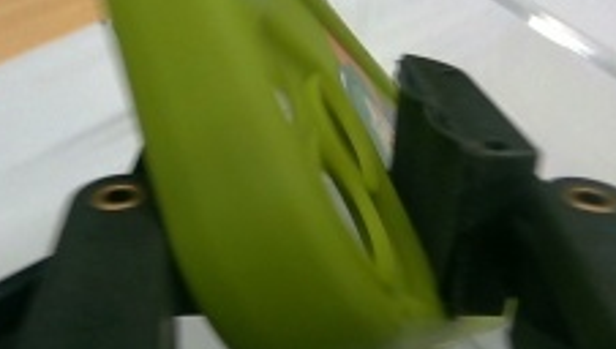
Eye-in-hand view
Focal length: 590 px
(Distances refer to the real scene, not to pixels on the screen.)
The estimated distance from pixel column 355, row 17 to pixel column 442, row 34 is 4.1 centimetres.
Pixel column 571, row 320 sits 6.7 centimetres from the camera.
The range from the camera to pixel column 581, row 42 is 27.3 centimetres.
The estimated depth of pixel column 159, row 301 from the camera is 6.2 centimetres.
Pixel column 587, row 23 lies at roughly 28.2 centimetres from the camera.
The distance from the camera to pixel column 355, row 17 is 28.0 centimetres.
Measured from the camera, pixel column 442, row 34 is 27.4 centimetres away.
